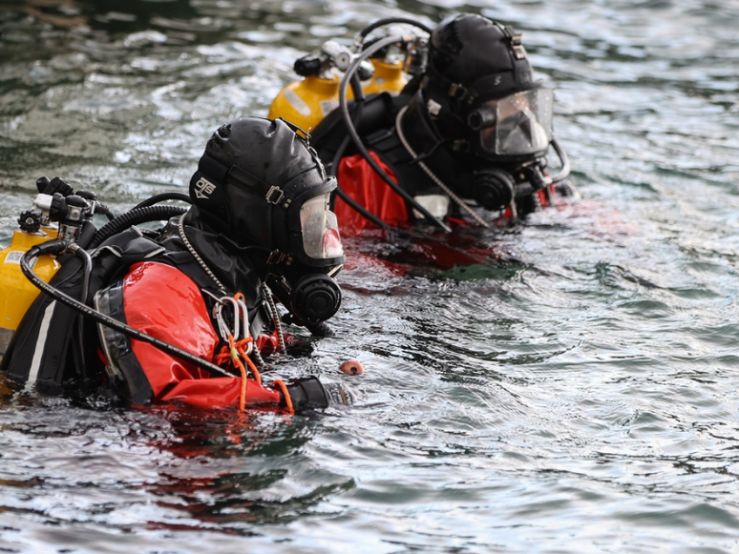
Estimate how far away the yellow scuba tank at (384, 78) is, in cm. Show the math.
Opposite edges: (362, 82), (407, 82)
Physical span ≈ 28.6 cm
Span in pixels = 407 - 362 = 45 px
Focal length ≈ 1970 px
Distance from the camera = focal length · physical span / span in pixels = 1970 · 28.6 / 45 = 1252.0 cm
